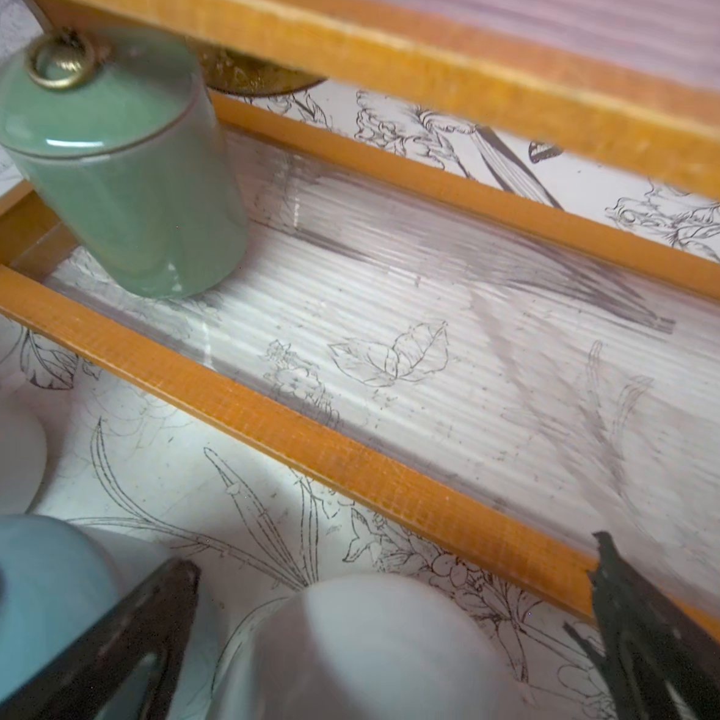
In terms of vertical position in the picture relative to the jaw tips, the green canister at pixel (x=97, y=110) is further up.
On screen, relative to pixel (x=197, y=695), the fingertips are higher.
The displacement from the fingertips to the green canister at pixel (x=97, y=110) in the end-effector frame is 4.3 in left, 3.7 in up and 4.2 in forward.
